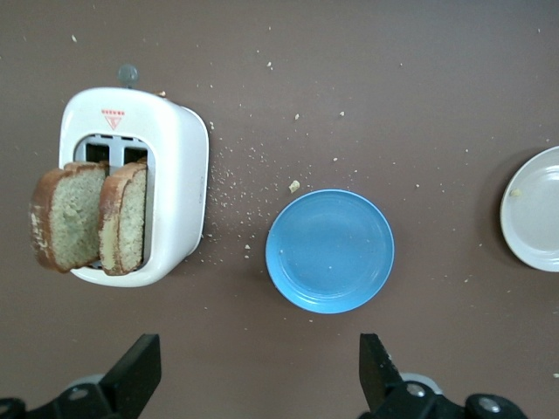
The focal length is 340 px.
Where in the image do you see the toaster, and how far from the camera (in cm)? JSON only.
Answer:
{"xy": [179, 174], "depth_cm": 37.7}

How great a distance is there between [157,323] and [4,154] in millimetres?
353

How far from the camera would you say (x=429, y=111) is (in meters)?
0.509

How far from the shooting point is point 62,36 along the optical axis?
488 millimetres

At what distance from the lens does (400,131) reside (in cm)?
51.4

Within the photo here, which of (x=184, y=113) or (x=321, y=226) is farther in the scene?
(x=321, y=226)

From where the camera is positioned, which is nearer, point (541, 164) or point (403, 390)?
point (403, 390)

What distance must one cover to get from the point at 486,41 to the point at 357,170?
26.5 cm

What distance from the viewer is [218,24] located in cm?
48.8

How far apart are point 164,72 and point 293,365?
20.11 inches

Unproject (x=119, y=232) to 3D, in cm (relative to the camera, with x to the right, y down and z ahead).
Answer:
(-14.8, 1.7, 30.6)

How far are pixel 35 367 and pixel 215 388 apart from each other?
307 millimetres

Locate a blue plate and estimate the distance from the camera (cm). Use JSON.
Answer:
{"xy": [331, 251], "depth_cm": 53.7}

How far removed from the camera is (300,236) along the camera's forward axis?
533mm

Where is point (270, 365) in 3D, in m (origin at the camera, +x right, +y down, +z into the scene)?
(-0.020, 0.259, 0.574)

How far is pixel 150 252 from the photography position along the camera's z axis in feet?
1.228

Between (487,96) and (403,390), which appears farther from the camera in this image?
(487,96)

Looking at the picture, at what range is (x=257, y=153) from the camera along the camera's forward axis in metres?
0.518

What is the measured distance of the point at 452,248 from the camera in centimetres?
54.3
